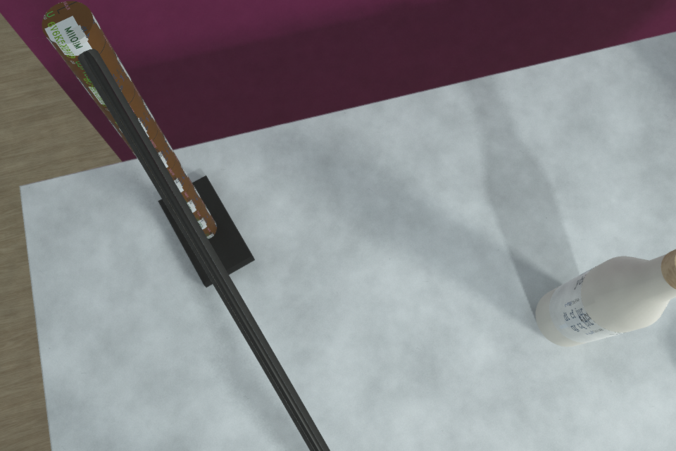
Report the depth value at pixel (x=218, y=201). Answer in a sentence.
Seen from the camera, pixel (x=218, y=201) lies at a depth of 62.9 cm.
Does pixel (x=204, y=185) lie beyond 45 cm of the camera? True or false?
True
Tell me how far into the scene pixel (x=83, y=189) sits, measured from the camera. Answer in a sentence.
The camera sees pixel (x=83, y=189) at a depth of 64.7 cm.
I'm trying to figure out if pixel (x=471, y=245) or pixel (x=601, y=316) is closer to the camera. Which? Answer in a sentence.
Weighing pixel (x=471, y=245) against pixel (x=601, y=316) for camera distance, the nearer is pixel (x=601, y=316).
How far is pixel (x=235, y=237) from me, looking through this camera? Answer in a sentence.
From where the picture was taken, pixel (x=235, y=237) is about 61.8 cm away.
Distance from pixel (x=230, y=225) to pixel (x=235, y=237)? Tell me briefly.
Straight-line distance, pixel (x=235, y=237) to pixel (x=230, y=225): 1.4 cm.
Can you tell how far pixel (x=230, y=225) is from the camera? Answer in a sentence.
The distance from the camera to pixel (x=230, y=225) comes out to 62.2 cm.
